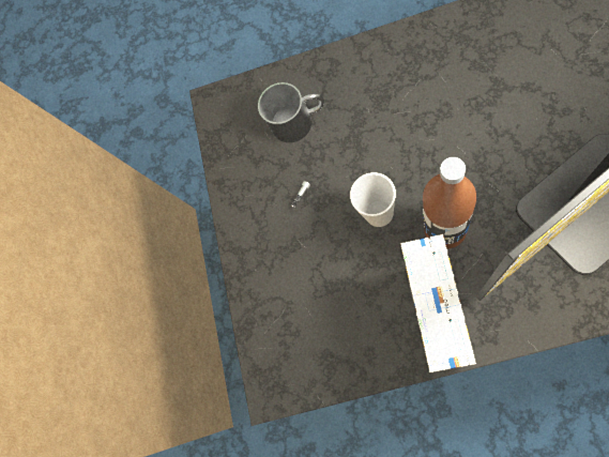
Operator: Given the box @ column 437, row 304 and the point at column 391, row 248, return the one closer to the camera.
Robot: The box @ column 437, row 304
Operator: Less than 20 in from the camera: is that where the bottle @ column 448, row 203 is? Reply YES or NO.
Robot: NO
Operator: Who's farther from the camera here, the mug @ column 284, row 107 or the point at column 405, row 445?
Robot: The point at column 405, row 445
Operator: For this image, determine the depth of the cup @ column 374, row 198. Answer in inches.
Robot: 36.8 in
